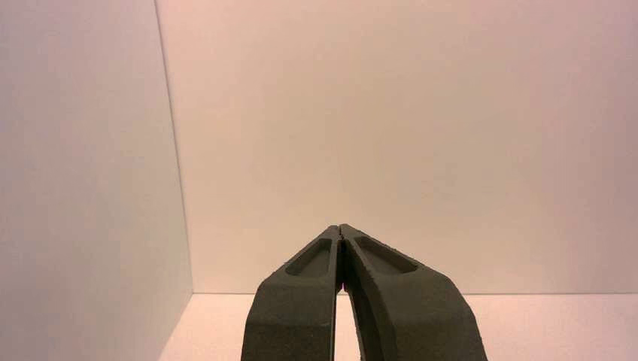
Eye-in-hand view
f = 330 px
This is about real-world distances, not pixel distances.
The distance from the spot at x=194, y=222 to the spot at x=223, y=74 is 29 centimeters.
The 3D distance between the spot at x=212, y=147 and the spot at x=530, y=128 comes to 57 centimeters.
Between the spot at x=600, y=119 and the spot at x=251, y=117, the distance is 62 centimeters.
Looking through the camera, the spot at x=194, y=222 is about 64 centimeters away.
The depth of the spot at x=197, y=274 is 68 centimeters.
The camera is separated from the spot at x=212, y=147 by 59 centimeters.
As far as I can tell, the spot at x=600, y=119 is 57 centimeters from the camera.
